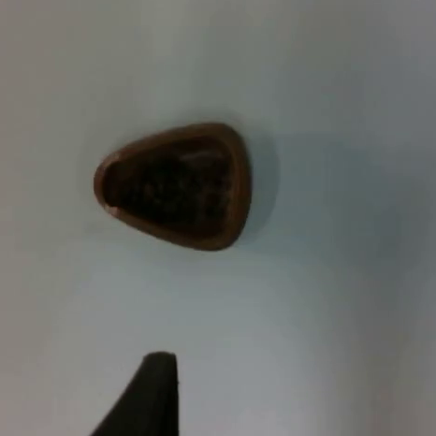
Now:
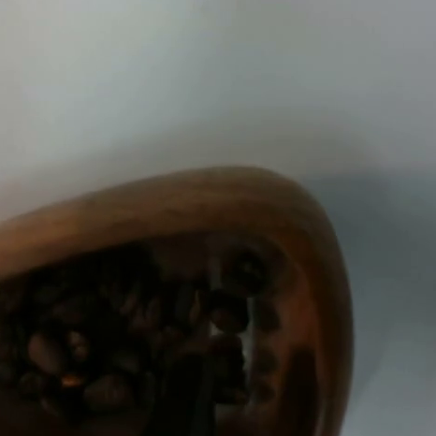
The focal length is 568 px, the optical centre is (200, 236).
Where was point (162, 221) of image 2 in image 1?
[189, 133]
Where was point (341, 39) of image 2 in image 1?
[258, 77]
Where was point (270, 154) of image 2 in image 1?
[233, 118]
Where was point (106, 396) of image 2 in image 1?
[165, 205]
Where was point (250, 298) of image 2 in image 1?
[222, 170]
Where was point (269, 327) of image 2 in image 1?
[229, 180]
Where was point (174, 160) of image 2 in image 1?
[197, 120]
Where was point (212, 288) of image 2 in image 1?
[208, 166]
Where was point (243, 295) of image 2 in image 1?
[220, 168]
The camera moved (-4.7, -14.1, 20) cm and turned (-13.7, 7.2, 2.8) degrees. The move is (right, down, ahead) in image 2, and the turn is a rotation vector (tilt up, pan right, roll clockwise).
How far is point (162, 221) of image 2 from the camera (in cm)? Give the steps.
Match in image 1: (189, 133)
Lens distortion: small
With the camera's turn undone = (189, 133) rotated by (13.7, -7.2, -2.8) degrees = (104, -16)
Parallax in y = -16 − 221 = -237 px
Pixels from centre = -16 − 236 = -252 px
Depth = (focal length × move down − pixels from centre × move ahead) ÷ parallax = (568 × (-14.1) − (-252) × 20) ÷ (-237) = (-8008.8 − (-5040)) ÷ (-237) = -2968.8 ÷ (-237) = 12.5 cm
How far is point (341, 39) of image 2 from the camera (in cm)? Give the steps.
Match in image 1: (258, 77)
Lens distortion: small
With the camera's turn undone = (258, 77) rotated by (13.7, -7.2, -2.8) degrees = (176, -83)
Parallax in x = 176 − 341 = -165 px
Pixels from centre = 176 − 200 = -24 px
Depth = (focal length × move right − pixels from centre × move ahead) ÷ parallax = (568 × (-4.7) − (-24) × 20) ÷ (-165) = (-2669.6 − (-480)) ÷ (-165) = -2189.6 ÷ (-165) = 13.3 cm
